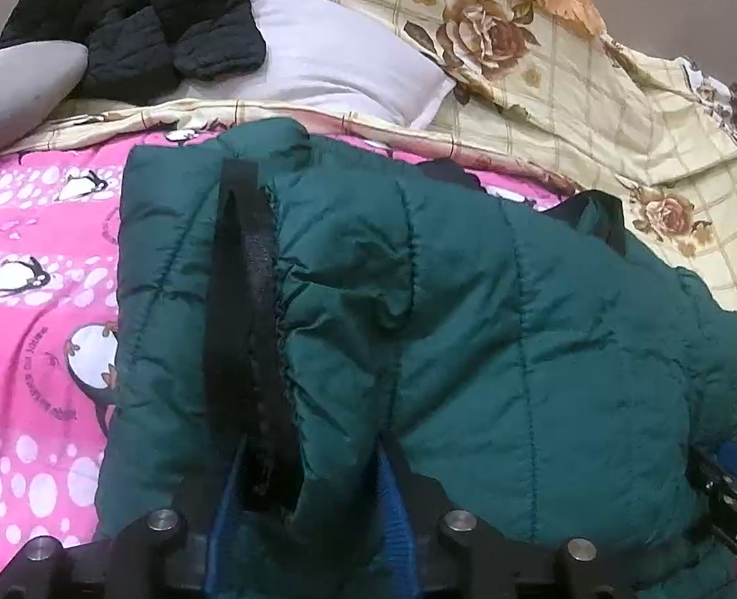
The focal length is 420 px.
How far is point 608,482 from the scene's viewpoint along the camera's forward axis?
4.92 inches

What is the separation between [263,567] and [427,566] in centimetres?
8.1

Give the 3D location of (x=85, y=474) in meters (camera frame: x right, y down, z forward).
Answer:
(-0.131, 0.080, 0.147)

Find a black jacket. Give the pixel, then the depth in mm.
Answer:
(151, 7), 428 mm

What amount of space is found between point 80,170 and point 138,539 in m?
0.384

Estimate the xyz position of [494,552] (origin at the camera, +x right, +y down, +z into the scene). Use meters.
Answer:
(0.025, 0.046, 0.065)

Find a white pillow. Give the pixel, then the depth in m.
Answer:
(346, 54), 0.531 m

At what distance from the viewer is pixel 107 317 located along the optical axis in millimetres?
185

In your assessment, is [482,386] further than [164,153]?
No

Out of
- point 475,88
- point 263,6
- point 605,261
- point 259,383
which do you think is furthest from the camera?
point 475,88

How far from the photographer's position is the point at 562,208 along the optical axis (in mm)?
301

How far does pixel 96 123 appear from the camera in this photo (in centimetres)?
35.4

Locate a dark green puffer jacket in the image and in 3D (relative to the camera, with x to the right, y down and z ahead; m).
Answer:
[515, 343], at (0.055, 0.015, 0.148)

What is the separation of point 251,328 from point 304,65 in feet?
1.667

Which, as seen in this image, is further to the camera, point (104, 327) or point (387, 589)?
point (104, 327)

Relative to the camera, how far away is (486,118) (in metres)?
0.722

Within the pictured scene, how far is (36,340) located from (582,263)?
0.876ft

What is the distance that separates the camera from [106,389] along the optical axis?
0.541ft

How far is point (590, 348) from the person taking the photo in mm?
153

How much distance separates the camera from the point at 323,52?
1.695 ft
